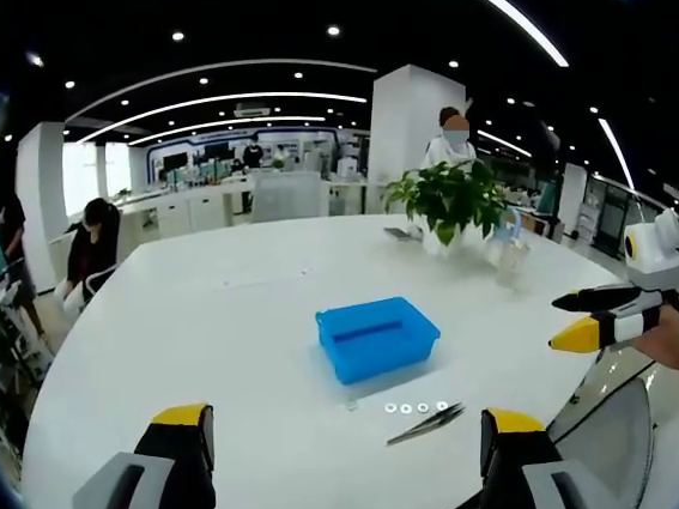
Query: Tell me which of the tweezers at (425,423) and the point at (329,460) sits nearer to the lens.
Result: point at (329,460)
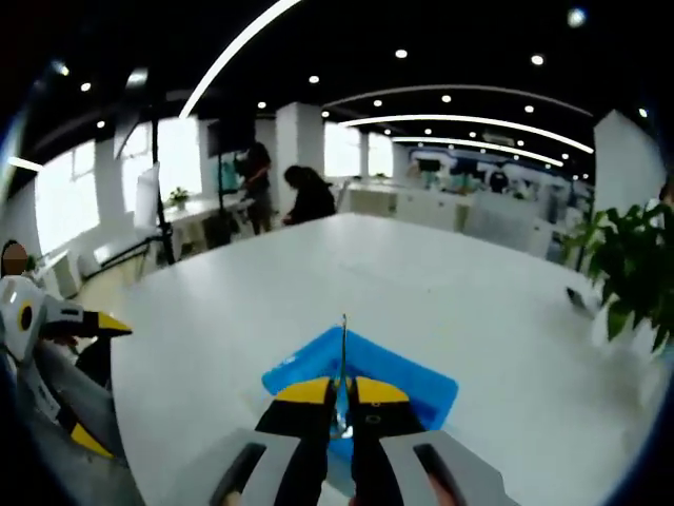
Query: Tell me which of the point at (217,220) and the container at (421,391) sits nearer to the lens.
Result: container at (421,391)
